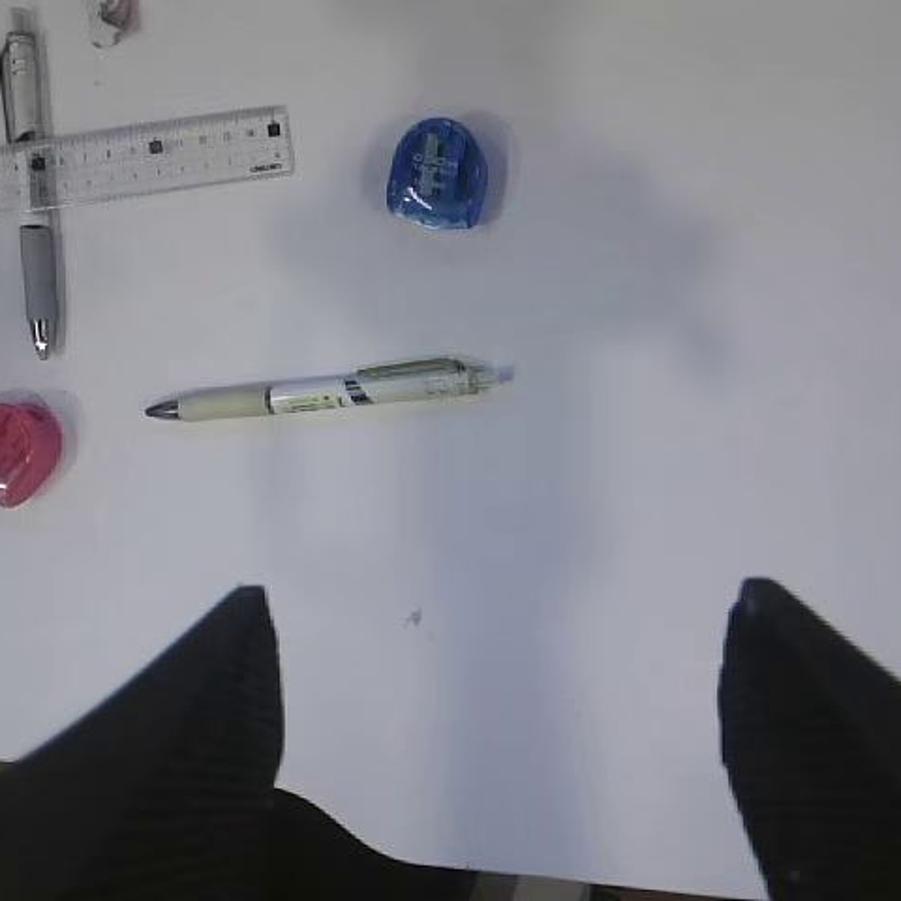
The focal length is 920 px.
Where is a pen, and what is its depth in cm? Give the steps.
Pixel: (438, 376)
Endpoints: (150, 405), (511, 371)
Span in pixels = sqrt((511 - 150)**2 + (405 - 371)**2) = 363 px
Physical span ~ 15.0 cm
Depth = focal length * physical span / span in pixels = 920 * 15.0 / 363 = 38.0 cm
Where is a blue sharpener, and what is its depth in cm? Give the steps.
Pixel: (438, 167)
Endpoints: (426, 227), (453, 121)
Span in pixels = sqrt((453 - 426)**2 + (227 - 121)**2) = 109 px
Physical span ~ 4.1 cm
Depth = focal length * physical span / span in pixels = 920 * 4.1 / 109 = 34.6 cm
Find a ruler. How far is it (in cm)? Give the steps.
Pixel: (243, 145)
Endpoints: (96, 132), (106, 199)
Span in pixels = sqrt((106 - 96)**2 + (199 - 132)**2) = 68 px
Physical span ~ 2.8 cm
Depth = focal length * physical span / span in pixels = 920 * 2.8 / 68 = 37.9 cm
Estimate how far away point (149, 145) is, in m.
0.390
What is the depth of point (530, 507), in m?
0.365
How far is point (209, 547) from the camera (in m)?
0.385
